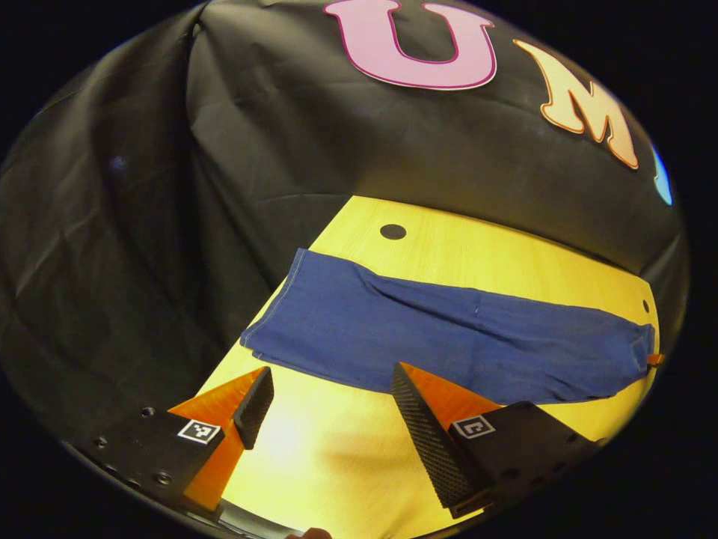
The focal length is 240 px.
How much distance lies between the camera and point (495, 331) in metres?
0.280

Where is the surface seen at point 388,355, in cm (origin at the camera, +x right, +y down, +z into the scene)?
(3.8, 11.6, 27.0)

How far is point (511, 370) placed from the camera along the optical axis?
9.38 inches

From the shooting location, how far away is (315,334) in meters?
0.290

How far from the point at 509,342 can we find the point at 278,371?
12.10 inches

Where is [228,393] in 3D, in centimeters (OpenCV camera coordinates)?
(-6.2, 6.9, 8.9)

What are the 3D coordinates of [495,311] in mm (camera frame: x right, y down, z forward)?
(202, 66, 306)

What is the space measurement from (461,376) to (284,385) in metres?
0.208

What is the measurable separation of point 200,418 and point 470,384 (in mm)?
273

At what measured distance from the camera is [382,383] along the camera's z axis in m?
0.240

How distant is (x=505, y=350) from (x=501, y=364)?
0.082 ft

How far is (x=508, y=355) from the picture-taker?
10.10 inches

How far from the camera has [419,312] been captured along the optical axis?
0.318 m

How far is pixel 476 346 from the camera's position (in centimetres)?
27.4

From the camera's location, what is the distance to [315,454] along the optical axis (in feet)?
0.564

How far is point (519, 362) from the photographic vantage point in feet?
0.807

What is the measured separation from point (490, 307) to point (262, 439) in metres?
0.352

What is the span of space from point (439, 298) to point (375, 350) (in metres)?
0.126
